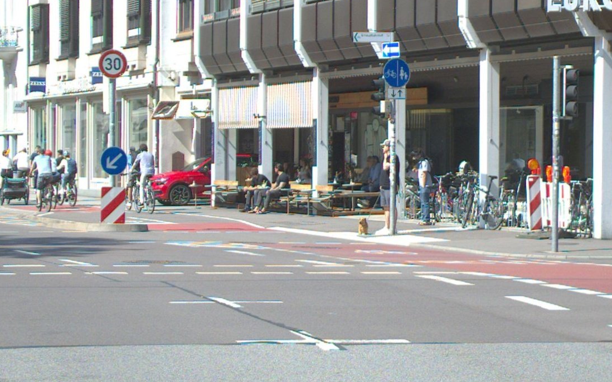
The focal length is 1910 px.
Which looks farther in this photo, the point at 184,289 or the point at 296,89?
the point at 296,89

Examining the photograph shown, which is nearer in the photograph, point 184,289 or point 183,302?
point 183,302

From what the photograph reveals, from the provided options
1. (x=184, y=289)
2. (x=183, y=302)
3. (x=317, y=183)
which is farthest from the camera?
(x=317, y=183)

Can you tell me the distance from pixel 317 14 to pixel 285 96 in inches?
169

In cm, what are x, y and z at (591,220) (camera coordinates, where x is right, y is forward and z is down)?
(574, 3835, 58)

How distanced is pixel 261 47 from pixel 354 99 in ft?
11.3

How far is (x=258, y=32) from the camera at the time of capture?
169ft

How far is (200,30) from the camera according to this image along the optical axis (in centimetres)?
5762

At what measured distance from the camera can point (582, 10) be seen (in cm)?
3537

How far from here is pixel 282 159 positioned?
170 feet

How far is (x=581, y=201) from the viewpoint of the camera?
3520 centimetres

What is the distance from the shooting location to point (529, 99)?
43600 millimetres

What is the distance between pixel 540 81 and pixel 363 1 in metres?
4.58

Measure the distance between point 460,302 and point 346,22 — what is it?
26.5m

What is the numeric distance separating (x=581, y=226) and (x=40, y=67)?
44457mm

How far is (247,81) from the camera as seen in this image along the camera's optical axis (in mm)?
54206

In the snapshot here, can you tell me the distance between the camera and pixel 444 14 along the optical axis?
40780 millimetres

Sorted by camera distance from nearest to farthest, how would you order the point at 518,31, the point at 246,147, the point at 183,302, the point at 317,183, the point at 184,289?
the point at 183,302, the point at 184,289, the point at 518,31, the point at 317,183, the point at 246,147

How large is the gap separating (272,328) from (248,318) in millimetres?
697

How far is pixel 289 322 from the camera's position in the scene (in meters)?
17.1

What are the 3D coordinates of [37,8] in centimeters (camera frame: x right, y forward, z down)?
(-1087, 7744, -733)

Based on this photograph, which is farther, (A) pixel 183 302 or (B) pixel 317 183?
(B) pixel 317 183

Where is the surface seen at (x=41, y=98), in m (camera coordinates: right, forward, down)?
(-10.49, 75.99, -3.64)
